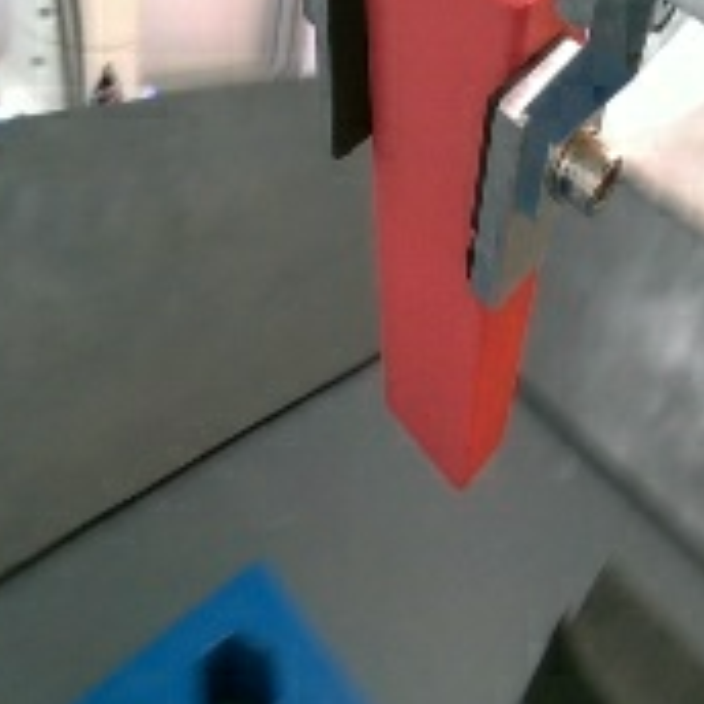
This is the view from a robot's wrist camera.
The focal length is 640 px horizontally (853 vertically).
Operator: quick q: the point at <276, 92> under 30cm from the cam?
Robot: no
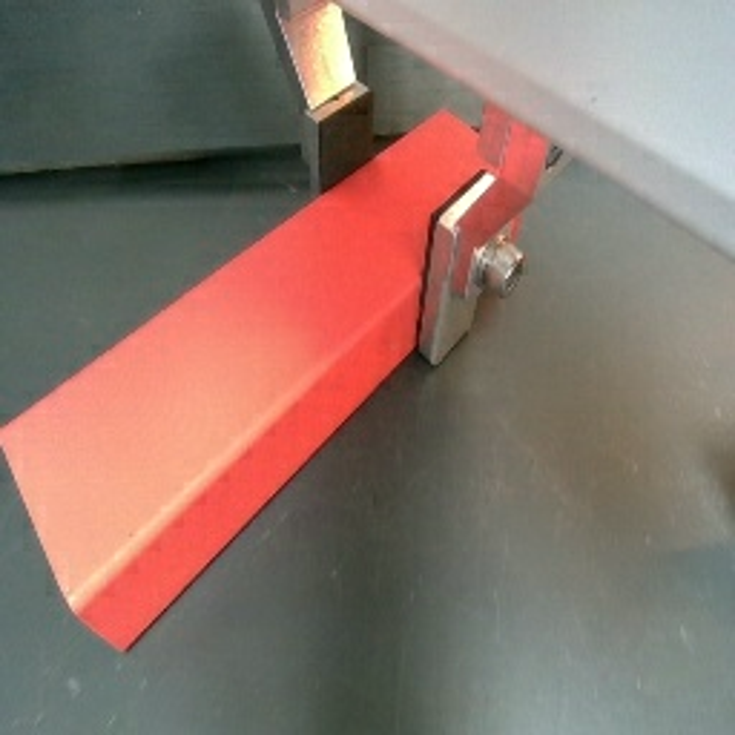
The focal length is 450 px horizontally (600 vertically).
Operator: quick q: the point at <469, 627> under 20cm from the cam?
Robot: yes
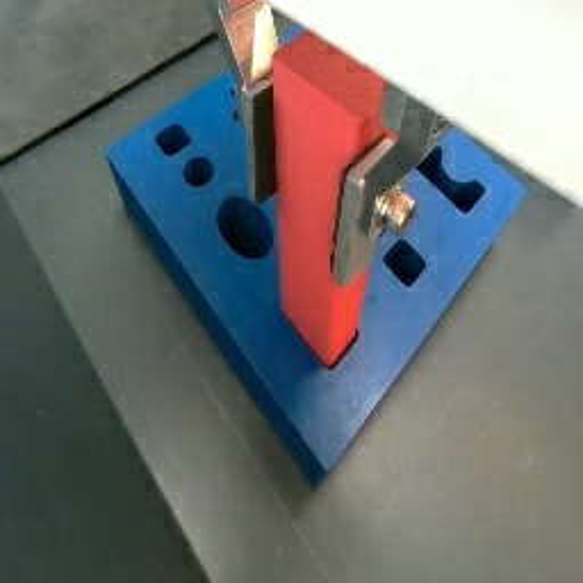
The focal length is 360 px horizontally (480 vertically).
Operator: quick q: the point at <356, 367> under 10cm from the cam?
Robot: no
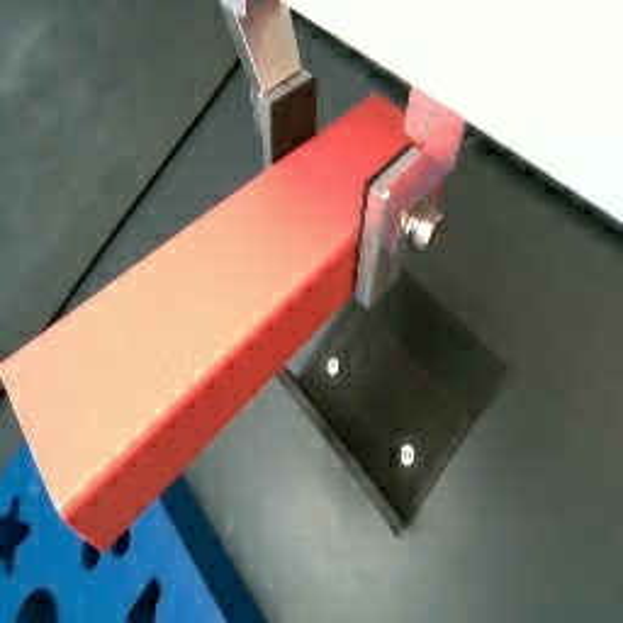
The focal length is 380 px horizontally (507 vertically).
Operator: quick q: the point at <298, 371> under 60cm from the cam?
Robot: yes
